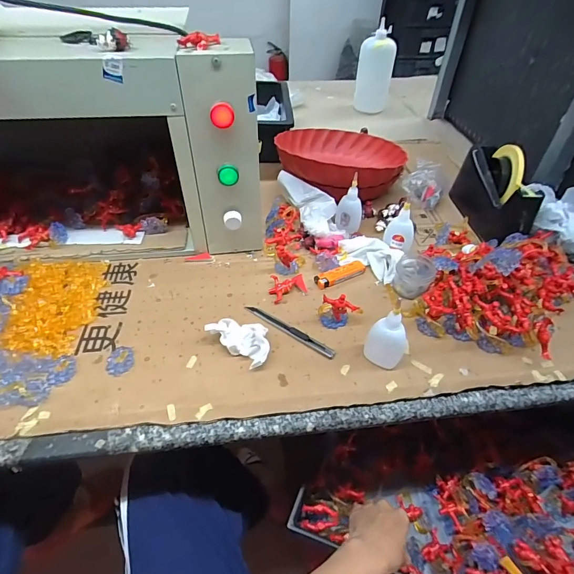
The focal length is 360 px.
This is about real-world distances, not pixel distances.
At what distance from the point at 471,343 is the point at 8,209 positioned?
742mm

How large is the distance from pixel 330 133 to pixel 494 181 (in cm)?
35.0

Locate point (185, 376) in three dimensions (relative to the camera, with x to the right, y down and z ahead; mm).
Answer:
(-120, 105, 431)

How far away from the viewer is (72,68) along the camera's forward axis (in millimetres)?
393

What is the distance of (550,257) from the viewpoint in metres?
0.557

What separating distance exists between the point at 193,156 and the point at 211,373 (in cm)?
27.7

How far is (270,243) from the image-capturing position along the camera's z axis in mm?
565

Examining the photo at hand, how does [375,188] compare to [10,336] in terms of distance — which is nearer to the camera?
[10,336]

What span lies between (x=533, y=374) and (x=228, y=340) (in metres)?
0.373

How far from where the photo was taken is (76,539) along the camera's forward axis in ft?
3.006

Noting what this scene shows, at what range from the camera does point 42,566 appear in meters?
0.864

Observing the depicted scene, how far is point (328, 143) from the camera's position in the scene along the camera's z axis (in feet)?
2.661

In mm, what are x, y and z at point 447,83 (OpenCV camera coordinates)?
(446, -565, 1012)

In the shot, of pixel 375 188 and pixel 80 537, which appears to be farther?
pixel 80 537

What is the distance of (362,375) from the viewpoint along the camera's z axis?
17.07 inches

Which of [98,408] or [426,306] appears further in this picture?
[426,306]

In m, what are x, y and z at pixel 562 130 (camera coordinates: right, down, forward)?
(0.481, -0.273, 0.635)

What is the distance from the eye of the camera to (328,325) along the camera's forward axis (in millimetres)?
486

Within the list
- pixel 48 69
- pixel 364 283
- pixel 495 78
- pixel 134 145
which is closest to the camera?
pixel 48 69

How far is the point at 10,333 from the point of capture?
446 mm

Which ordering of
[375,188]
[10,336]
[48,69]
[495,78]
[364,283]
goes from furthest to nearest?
[495,78], [375,188], [364,283], [10,336], [48,69]

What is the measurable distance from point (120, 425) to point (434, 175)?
0.679m

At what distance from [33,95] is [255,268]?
1.118 ft
